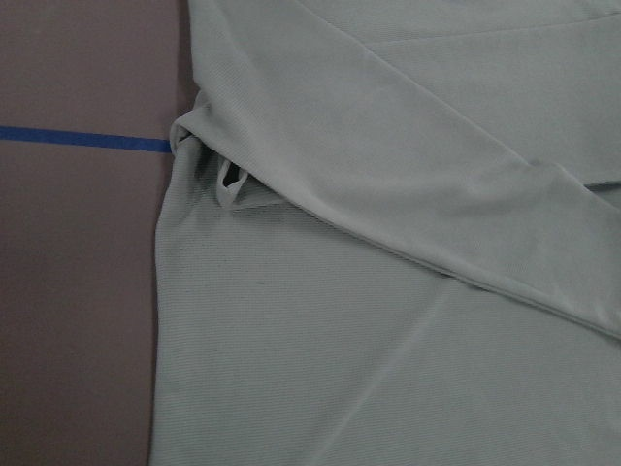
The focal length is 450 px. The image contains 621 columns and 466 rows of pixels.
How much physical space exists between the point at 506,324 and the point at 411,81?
0.748 ft

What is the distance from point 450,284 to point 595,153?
0.707 ft

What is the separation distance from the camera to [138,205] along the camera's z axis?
32.7cm

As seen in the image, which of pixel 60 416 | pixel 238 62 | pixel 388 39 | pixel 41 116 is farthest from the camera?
pixel 388 39

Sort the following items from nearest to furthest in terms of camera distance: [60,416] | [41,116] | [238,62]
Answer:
[60,416] → [41,116] → [238,62]

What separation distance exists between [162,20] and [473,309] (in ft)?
1.131

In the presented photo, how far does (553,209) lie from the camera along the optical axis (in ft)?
1.367

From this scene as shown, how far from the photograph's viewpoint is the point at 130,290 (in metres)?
0.314

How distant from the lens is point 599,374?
1.299 ft

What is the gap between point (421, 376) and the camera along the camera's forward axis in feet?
1.162

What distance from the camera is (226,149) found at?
0.329 metres

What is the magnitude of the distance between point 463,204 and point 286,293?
0.571 ft

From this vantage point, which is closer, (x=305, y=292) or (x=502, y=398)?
(x=305, y=292)

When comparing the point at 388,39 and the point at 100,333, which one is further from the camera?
the point at 388,39

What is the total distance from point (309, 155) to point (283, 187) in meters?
0.040

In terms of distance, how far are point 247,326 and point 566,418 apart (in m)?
0.281

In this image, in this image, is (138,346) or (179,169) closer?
(138,346)

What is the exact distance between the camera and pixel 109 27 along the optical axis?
0.346 meters

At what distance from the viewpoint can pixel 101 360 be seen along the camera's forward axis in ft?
0.988

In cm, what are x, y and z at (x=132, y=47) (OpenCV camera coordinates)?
(-13.8, -14.6, 34.8)

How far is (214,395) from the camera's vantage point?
1.028 ft

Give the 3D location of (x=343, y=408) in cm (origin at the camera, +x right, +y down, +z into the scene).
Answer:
(2.4, 12.8, 33.4)

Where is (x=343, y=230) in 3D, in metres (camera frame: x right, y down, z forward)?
(0.025, -0.004, 0.358)
